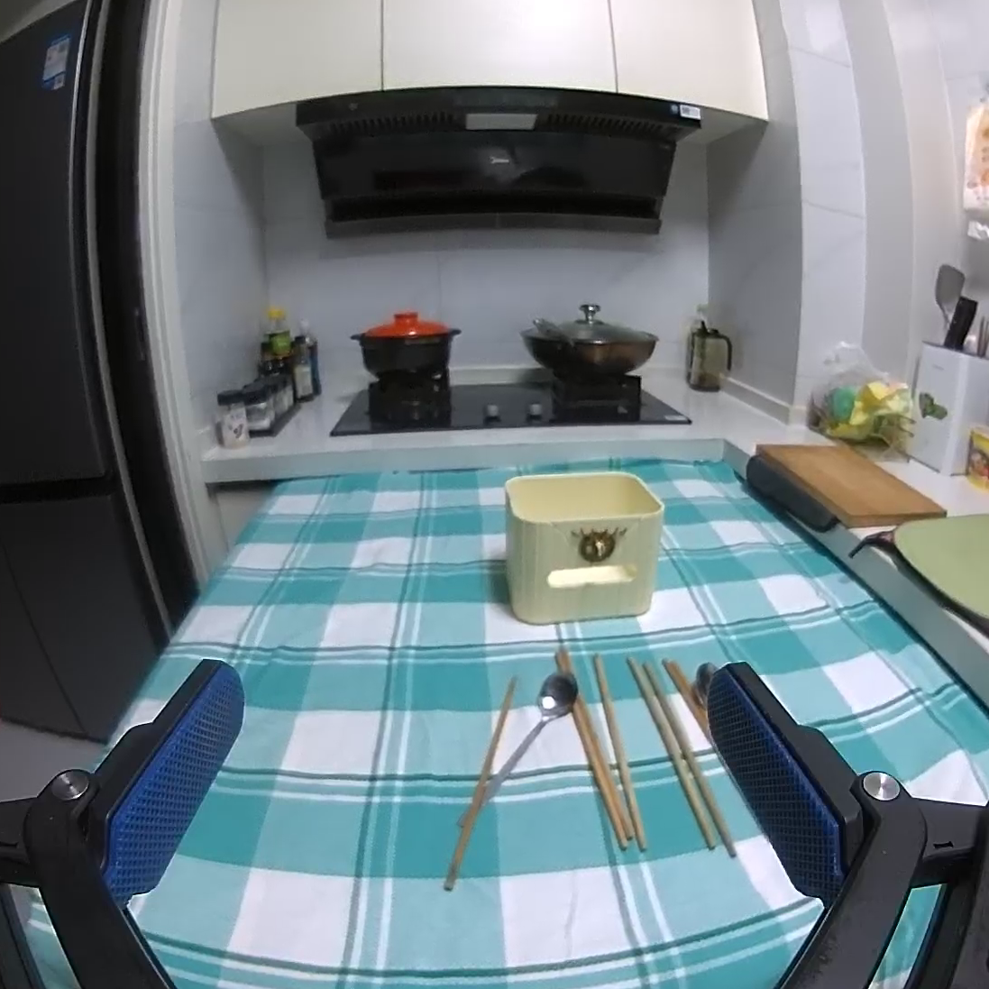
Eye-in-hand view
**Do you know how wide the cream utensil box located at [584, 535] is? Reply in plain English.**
The width of the cream utensil box located at [584, 535] is 16.2 cm.

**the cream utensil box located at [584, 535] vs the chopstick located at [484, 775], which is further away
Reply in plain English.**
Between the cream utensil box located at [584, 535] and the chopstick located at [484, 775], the more distant from the lens is the cream utensil box.

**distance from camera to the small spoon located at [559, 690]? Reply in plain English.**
In camera coordinates, the small spoon located at [559, 690] has a depth of 47.4 cm.

